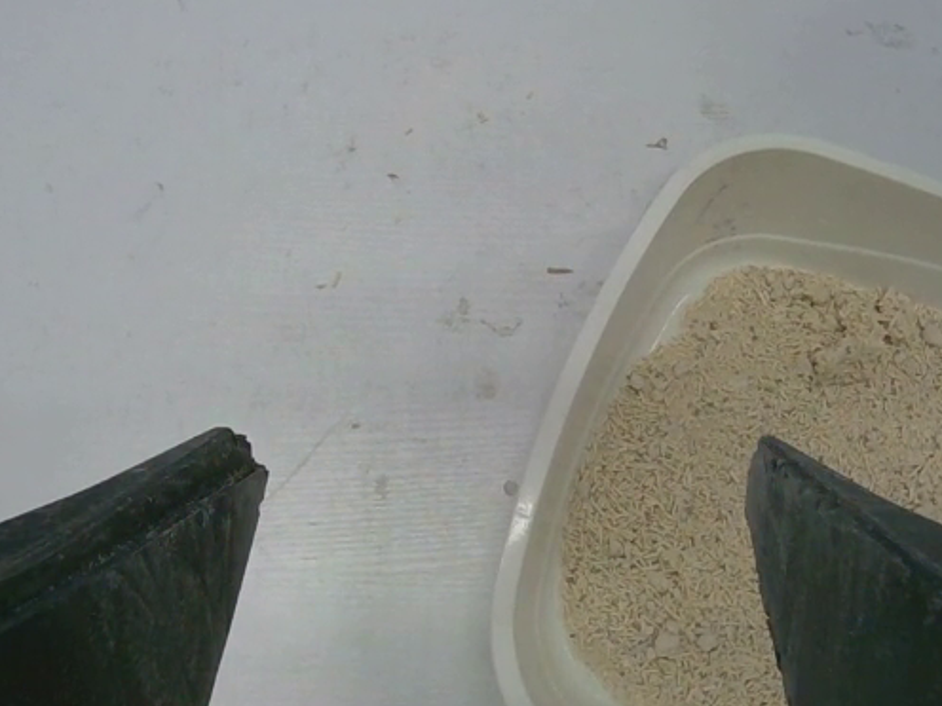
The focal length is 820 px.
lateral gap from the gripper to the litter box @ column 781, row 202 ... Right by 12.1 cm
gripper approach distance the litter box ... 21.3 cm
